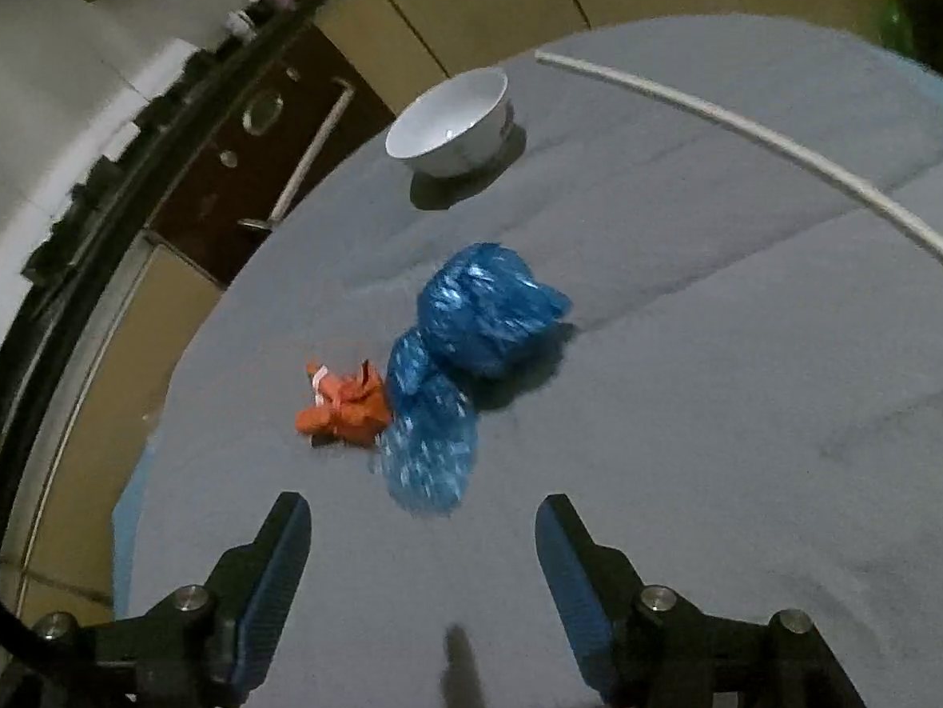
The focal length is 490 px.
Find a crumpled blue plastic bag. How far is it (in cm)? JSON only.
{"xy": [463, 362], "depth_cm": 24.4}
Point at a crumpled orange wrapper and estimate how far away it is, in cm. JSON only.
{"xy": [344, 410], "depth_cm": 30.5}
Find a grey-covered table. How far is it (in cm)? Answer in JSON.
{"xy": [730, 490], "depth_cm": 17.4}
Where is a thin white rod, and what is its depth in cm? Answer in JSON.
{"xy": [802, 162], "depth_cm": 21.2}
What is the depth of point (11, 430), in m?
0.376
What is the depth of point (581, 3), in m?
0.914
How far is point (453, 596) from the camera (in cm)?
22.6
